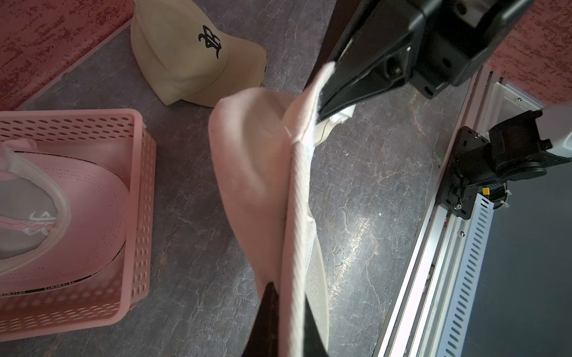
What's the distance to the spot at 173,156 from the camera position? 36.0 cm, roughly.
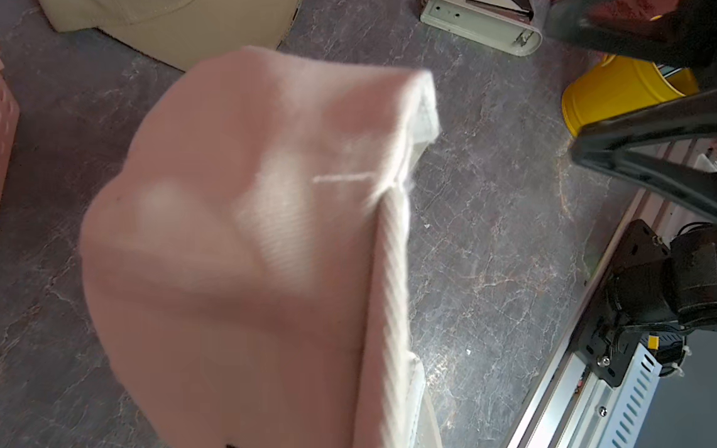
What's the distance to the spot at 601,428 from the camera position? 43.6 cm, roughly.
